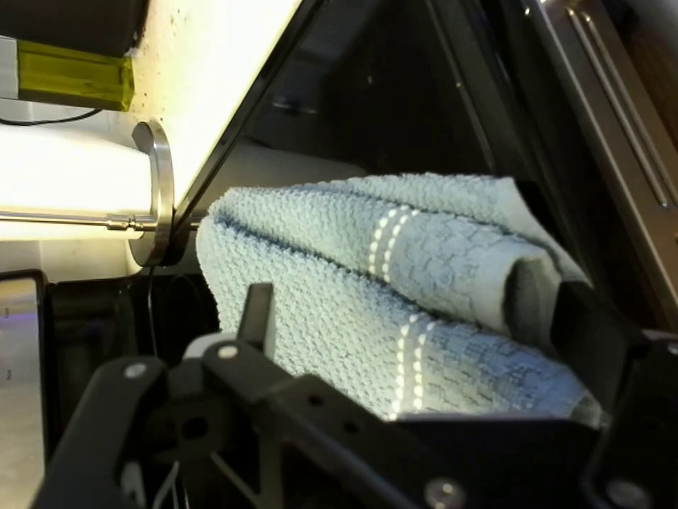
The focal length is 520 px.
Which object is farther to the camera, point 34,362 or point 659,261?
point 34,362

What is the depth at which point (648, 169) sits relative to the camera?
23.1 cm

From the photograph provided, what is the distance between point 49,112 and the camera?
0.716 metres

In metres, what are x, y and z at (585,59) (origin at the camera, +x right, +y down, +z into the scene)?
(0.114, -0.091, 0.245)

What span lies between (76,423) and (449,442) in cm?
6.7

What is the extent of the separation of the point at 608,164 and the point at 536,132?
47 millimetres

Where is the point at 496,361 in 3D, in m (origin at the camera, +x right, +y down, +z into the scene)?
(0.052, 0.035, 0.172)

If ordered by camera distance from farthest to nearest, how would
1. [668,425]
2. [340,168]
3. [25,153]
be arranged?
[25,153], [340,168], [668,425]

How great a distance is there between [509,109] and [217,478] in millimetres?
445

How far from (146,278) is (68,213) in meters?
0.160

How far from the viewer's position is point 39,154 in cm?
50.6

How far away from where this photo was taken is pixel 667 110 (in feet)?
0.817

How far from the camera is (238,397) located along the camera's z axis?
0.102m

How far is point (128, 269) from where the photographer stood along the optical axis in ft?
2.367

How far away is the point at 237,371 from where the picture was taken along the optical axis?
0.109 m

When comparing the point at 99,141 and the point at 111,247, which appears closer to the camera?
the point at 99,141

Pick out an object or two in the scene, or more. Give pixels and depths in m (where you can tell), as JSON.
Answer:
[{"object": "glass oil bottle", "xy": [78, 73]}, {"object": "black glass cooktop", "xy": [388, 106]}, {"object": "metal holder", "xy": [155, 191], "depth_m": 0.541}, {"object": "paper towel roll", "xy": [7, 184], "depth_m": 0.479}, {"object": "folded blue terry towel", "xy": [325, 297]}]

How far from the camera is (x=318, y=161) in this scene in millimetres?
308
